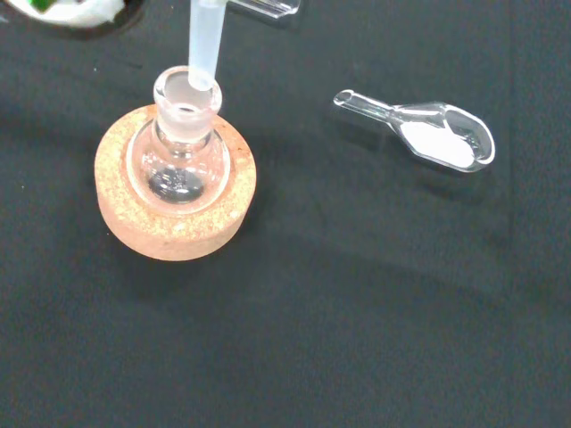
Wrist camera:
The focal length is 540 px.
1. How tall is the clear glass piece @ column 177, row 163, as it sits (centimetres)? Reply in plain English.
It stands 9.3 cm high.
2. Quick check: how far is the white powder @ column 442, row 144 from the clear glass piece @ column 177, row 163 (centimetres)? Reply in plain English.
Close to 18.1 cm.
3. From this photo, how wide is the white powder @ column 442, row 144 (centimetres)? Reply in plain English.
About 2.0 cm, judging by the image.
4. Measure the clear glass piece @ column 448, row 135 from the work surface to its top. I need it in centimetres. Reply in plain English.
I'd say 2.5 cm.
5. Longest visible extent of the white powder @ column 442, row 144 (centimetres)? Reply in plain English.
I make the white powder @ column 442, row 144 about 4.8 cm.
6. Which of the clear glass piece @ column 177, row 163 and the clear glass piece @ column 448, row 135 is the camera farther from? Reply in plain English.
The clear glass piece @ column 448, row 135, by depth.
